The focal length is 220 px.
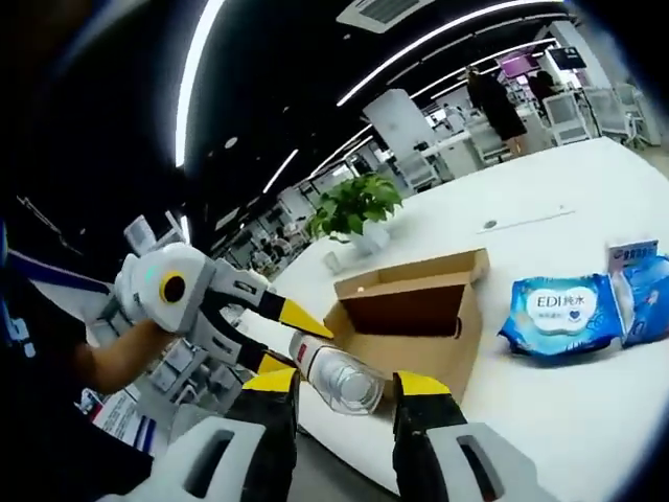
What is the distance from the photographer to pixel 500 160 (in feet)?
7.31

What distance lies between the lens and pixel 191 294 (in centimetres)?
15.7

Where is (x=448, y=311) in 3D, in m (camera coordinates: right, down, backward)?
(0.161, 0.066, -0.313)

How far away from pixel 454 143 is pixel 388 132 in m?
2.84

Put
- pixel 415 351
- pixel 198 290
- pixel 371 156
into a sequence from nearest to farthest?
pixel 198 290 < pixel 415 351 < pixel 371 156

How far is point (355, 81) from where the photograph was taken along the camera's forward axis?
10.088ft

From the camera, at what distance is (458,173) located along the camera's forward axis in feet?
8.72

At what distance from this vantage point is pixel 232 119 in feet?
7.67

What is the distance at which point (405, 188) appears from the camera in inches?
165.64

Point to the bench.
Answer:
(584,417)

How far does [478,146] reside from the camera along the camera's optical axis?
92.05 inches

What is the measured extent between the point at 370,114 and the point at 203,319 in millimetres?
5969

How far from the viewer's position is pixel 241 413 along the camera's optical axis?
63mm

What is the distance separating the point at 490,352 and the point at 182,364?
8.248ft

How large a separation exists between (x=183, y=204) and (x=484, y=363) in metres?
4.57

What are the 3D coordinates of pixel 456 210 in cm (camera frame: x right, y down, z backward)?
(39.2, -20.4, -69.0)

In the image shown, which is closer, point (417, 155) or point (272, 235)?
point (417, 155)

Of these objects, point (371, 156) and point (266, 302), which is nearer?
point (266, 302)
